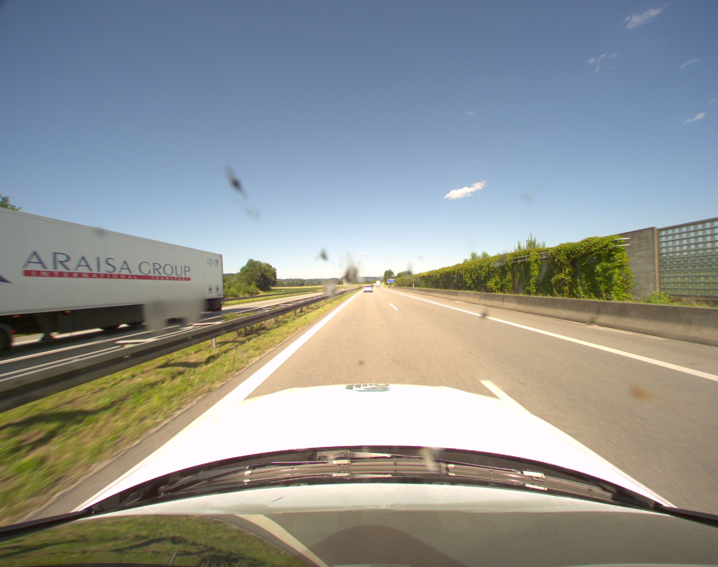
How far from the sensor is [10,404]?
253cm

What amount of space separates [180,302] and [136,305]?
2682 mm

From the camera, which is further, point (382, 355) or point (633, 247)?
point (633, 247)

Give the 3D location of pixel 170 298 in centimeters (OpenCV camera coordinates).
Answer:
(-953, 78, 1320)

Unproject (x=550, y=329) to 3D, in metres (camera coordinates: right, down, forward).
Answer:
(6.03, 1.53, 8.68)

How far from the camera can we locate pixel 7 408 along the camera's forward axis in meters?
2.48

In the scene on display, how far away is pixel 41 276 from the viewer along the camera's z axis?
8031 millimetres

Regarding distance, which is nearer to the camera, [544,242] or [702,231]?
[702,231]

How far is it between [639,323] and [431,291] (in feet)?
88.3

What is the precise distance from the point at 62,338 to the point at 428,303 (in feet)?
63.5

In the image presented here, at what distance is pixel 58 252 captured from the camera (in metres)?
8.54

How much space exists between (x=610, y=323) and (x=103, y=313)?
17.9 meters

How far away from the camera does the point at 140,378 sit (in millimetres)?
4664

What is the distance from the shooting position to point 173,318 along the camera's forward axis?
44.3ft

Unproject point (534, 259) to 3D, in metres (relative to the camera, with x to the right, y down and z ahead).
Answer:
(10.24, -1.31, 16.11)

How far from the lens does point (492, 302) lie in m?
17.6

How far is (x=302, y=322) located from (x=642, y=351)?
977 centimetres

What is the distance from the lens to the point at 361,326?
396 inches

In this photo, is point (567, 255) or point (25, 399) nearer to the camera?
point (25, 399)

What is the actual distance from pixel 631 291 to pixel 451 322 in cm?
702

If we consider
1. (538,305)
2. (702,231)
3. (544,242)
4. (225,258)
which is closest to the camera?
(702,231)

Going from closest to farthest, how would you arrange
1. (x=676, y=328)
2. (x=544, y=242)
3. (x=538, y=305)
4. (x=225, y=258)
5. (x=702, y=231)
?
(x=676, y=328), (x=702, y=231), (x=538, y=305), (x=225, y=258), (x=544, y=242)

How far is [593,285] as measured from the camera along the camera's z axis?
12.0 metres
